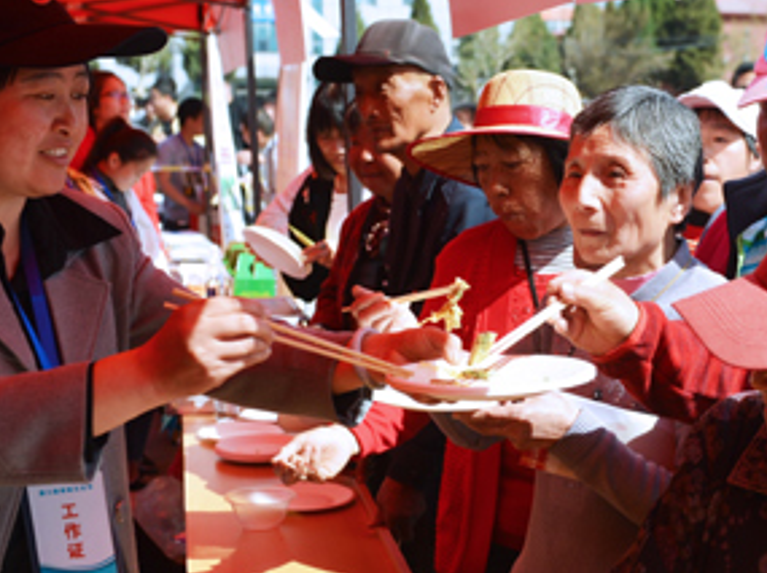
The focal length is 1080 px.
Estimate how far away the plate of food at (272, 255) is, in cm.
421.9
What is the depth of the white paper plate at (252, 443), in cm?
323.0
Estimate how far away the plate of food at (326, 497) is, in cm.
290.2
